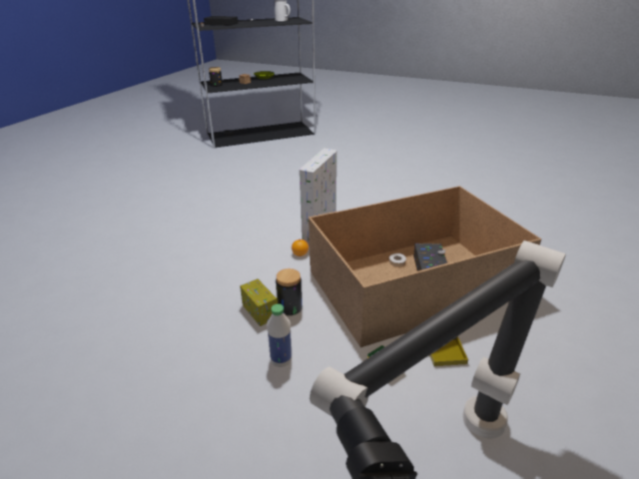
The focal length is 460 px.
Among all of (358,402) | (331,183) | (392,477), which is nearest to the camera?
(392,477)

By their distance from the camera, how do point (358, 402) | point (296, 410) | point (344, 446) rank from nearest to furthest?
point (344, 446) → point (358, 402) → point (296, 410)

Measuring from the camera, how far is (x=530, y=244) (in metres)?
0.953

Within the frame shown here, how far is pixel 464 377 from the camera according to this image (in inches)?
47.56

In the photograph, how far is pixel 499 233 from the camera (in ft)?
5.026

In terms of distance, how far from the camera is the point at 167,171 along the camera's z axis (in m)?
2.357

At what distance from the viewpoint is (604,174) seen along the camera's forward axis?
2.280 m

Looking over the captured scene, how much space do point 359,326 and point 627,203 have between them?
59.72 inches

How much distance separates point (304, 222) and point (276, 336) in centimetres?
60.5

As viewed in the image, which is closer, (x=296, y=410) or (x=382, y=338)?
(x=296, y=410)

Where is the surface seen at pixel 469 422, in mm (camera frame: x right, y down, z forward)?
(351, 429, 1065)

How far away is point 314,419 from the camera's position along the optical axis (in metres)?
1.104

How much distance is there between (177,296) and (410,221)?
86.2cm

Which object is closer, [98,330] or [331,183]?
[98,330]

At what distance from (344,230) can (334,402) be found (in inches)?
33.42

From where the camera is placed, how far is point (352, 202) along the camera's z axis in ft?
6.730

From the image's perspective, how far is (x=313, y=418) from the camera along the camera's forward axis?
43.57 inches

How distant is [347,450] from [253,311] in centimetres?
72.9

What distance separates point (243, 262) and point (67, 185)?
3.819 feet

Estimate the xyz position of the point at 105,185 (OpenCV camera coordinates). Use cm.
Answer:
(-104.5, -26.6, 222.2)

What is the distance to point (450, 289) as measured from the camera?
1.326 m

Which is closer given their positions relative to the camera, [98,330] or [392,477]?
[392,477]

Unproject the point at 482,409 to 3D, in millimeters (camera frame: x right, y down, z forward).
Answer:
(374, 390, 1044)
